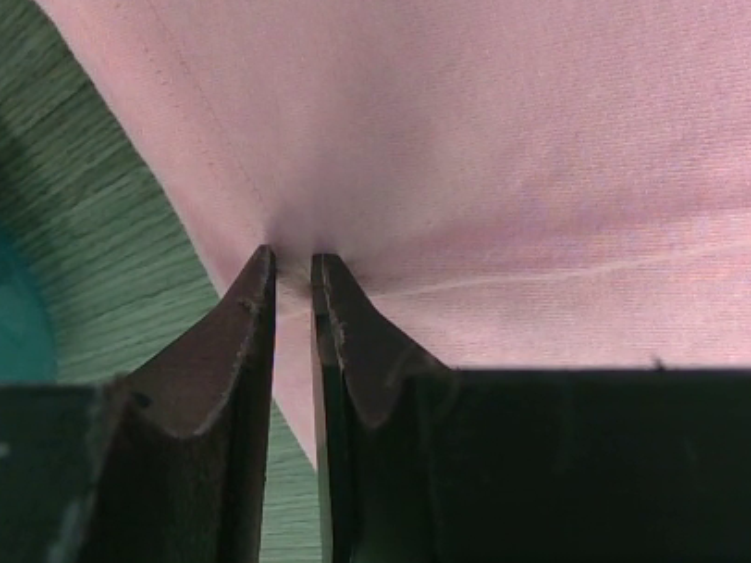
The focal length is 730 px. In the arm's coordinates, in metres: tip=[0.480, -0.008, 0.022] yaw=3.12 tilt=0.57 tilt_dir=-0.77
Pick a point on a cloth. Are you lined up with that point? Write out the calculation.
Cloth: pixel (511, 19)
Where the gripper would land: (312, 248)
Gap right in the image ≈ 0.035 m
Gap up in the image ≈ 0.055 m
Image right, in the arm's axes = (cos(yaw), sin(yaw)) = (cos(3.12), sin(3.12)) = (-1.000, 0.022)
Image up, in the arm's axes = (-sin(yaw), cos(yaw)) = (-0.022, -1.000)
Move = gap right * image right + gap up * image up = 0.035 * (-1.000, 0.022) + 0.055 * (-0.022, -1.000) = (-0.036, -0.054) m
Goal = tip + move = (0.480, -0.008) + (-0.036, -0.054) = (0.444, -0.062) m
Distance to move = sqrt((-0.036)^2 + (-0.054)^2) = 0.065 m
Lined up (within 0.02 m)? 0.065 >= 0.02, so no
